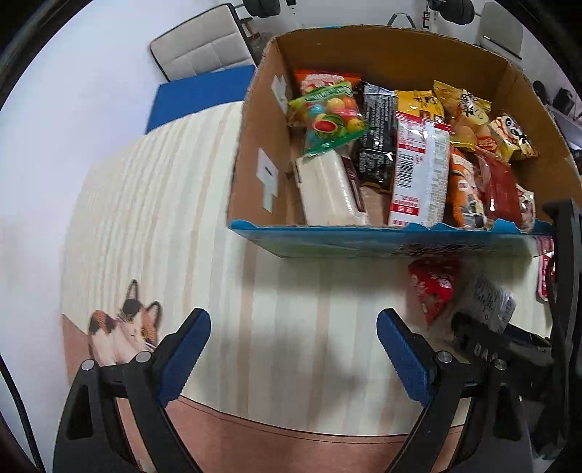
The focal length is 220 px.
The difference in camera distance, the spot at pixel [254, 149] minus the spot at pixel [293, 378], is -0.040 meters.
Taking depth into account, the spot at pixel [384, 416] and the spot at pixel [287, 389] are 0.108 meters apart.
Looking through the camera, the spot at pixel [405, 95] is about 0.194 meters away.
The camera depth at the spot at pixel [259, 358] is 0.207 meters.
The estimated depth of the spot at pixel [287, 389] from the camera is 0.194 meters.
